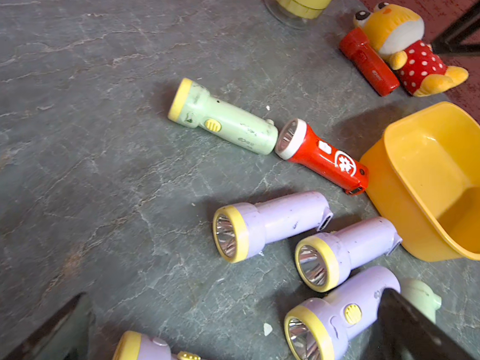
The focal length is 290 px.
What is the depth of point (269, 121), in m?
0.34
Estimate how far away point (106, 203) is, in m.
0.25
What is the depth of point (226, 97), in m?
0.37
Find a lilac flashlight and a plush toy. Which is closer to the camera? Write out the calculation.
Lilac flashlight: pixel (322, 322), depth ≈ 22.2 cm
Plush toy: pixel (393, 26), depth ≈ 51.2 cm
Compare the depths: 22.2 < 51.2
Answer: lilac flashlight
